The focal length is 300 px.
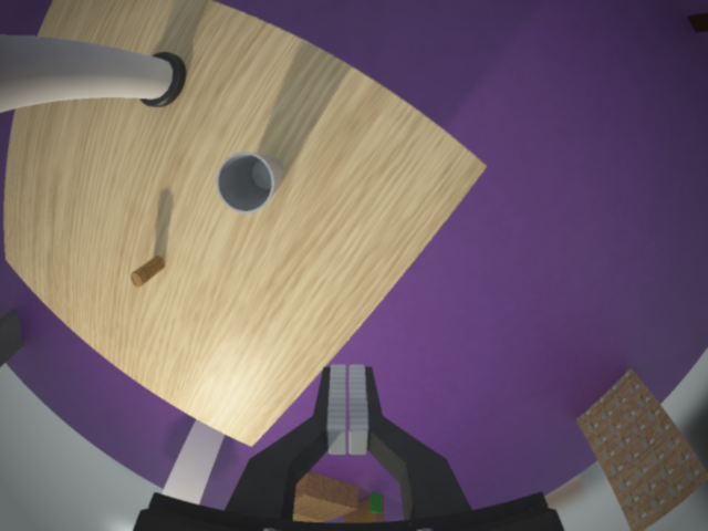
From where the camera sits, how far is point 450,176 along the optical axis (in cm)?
40.1

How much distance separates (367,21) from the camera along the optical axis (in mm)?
919

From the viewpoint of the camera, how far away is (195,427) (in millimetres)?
1590

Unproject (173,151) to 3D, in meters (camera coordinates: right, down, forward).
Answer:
(-0.283, -0.179, 0.391)

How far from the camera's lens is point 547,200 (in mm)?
1186

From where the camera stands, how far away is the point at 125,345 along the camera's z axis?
56.2 centimetres

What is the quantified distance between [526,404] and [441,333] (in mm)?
1027

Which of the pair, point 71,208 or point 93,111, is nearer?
point 93,111

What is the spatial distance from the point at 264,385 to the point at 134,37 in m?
0.712

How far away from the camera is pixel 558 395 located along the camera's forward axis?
67.82 inches

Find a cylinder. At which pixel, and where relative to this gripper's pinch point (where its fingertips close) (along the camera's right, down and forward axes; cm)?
[147,271], offset (-33.9, -3.6, 30.2)

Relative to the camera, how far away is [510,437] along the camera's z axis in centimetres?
191.5

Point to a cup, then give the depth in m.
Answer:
(249,180), 0.395 m

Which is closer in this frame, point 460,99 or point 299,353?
point 299,353

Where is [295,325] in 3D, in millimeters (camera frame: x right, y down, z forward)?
(-101, 105, 510)

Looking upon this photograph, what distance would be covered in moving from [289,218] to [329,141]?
0.127 metres

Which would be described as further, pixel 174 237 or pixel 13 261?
pixel 13 261

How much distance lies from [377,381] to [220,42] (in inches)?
65.68

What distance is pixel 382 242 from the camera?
0.445 metres
